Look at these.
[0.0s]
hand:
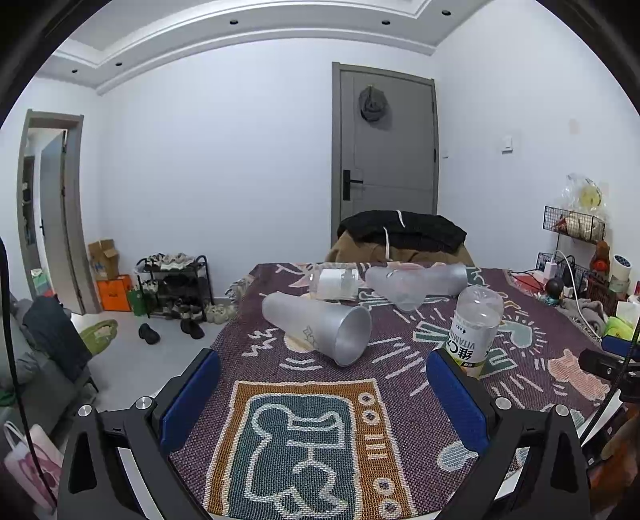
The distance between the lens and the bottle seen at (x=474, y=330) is 23.8 centimetres.
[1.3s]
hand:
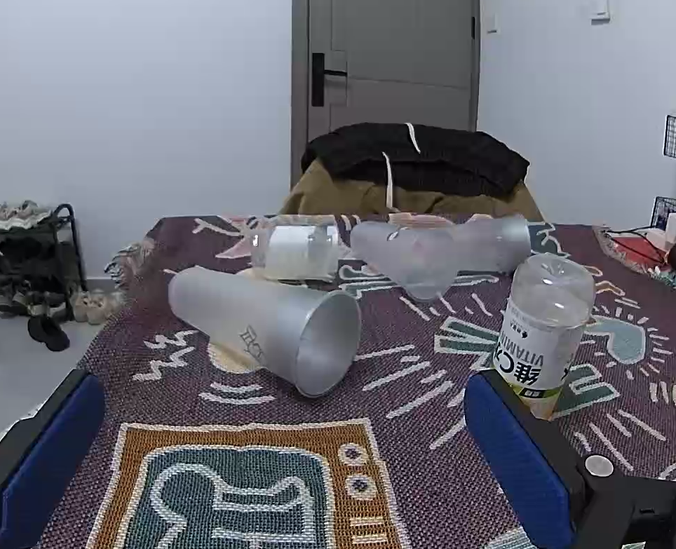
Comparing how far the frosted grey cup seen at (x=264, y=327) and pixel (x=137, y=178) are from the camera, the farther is pixel (x=137, y=178).
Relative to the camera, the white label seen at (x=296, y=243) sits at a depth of 51.3 centimetres.
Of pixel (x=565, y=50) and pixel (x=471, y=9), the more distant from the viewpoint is pixel (x=471, y=9).
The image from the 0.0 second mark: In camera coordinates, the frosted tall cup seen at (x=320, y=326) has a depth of 32.3 centimetres.
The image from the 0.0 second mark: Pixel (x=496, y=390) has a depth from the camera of 25.5 centimetres.
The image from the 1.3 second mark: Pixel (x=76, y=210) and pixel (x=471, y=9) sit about 213.1 centimetres from each other.
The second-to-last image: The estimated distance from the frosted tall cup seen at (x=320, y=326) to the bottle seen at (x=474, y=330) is 19.6 centimetres.
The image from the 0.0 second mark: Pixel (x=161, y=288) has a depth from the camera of 174.7 centimetres.
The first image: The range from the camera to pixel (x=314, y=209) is 184.6 centimetres.
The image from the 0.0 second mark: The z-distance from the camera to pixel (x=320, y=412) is 25.5 centimetres.
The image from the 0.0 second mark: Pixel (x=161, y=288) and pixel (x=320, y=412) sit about 201.2 centimetres from each other.
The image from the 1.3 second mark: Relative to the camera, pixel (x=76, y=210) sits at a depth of 173.6 centimetres.
